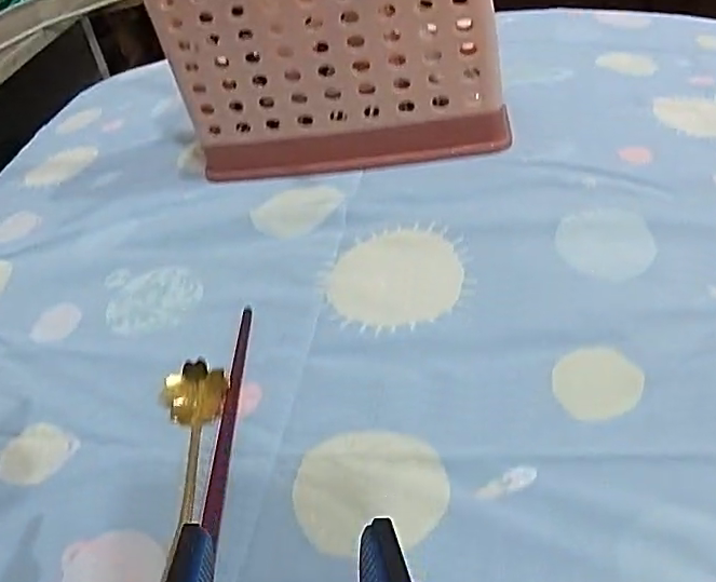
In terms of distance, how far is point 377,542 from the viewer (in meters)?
0.11

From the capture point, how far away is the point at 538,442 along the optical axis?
0.22m

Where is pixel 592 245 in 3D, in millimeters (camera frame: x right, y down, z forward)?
(107, -23, 294)

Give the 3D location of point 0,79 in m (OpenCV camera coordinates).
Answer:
(-0.335, -0.216, 0.559)

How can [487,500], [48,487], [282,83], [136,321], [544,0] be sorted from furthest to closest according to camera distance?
[544,0] → [282,83] → [136,321] → [48,487] → [487,500]

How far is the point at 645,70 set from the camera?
0.43m

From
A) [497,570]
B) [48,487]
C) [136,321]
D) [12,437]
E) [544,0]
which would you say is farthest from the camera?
[544,0]

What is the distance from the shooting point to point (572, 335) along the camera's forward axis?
0.26 metres

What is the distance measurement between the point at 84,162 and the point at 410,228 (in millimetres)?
283

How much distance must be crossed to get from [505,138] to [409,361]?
0.572 ft

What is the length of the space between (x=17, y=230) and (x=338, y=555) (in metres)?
0.33

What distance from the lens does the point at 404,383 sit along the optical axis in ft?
0.83

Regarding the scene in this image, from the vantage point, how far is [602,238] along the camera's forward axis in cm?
29.8

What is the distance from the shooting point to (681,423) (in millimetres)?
216

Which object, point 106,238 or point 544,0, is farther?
point 544,0

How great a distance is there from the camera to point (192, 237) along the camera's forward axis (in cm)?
35.9

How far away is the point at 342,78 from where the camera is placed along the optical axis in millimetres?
350

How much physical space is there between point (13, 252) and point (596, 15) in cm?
50.8

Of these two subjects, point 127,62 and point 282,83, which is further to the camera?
point 127,62

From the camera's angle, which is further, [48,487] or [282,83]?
[282,83]

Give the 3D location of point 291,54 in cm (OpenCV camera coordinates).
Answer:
(-3.3, -12.8, 34.6)

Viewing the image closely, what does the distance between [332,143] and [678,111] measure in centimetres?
22.1

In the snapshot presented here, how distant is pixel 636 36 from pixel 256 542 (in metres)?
0.49
